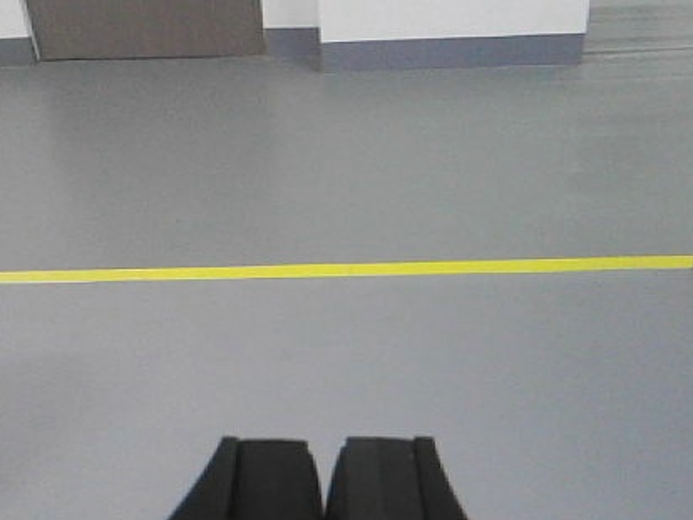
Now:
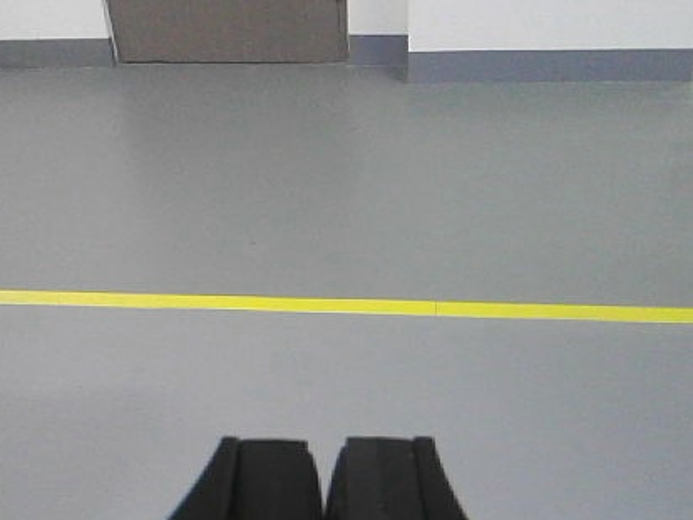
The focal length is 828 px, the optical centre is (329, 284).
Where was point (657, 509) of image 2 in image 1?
[541, 421]
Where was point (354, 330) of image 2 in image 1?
[275, 291]
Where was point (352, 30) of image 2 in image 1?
[267, 25]
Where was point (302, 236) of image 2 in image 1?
[225, 212]
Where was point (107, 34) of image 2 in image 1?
[27, 33]
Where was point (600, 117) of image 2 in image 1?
[499, 98]
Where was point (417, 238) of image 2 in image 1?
[333, 209]
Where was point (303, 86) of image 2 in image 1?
[223, 78]
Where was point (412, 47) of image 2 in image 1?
[324, 39]
